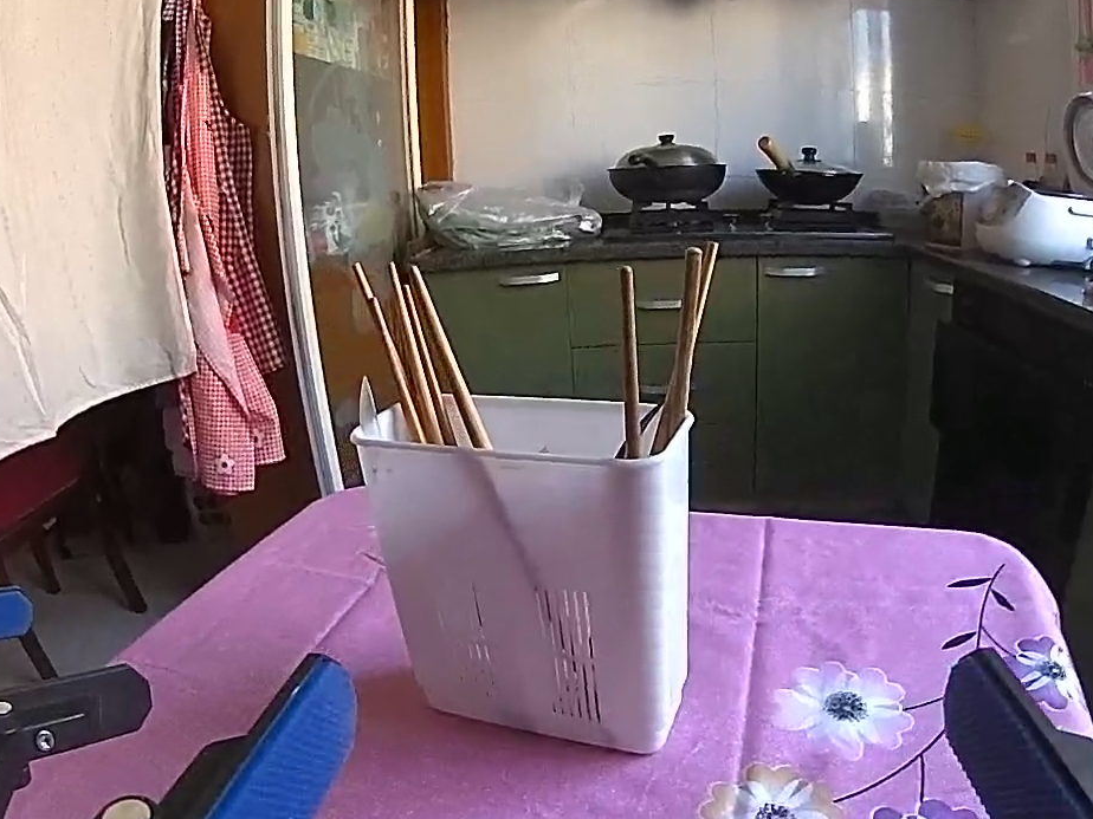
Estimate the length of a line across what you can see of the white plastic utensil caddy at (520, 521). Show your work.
Actual span ≈ 16.2 cm
Edge pixels: (517, 726), (522, 398)
Span in pixels = √((522 − 517)² + (726 − 398)²) = 328 px
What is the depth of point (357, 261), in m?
1.502
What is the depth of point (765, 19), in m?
1.972
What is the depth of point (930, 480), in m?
1.708
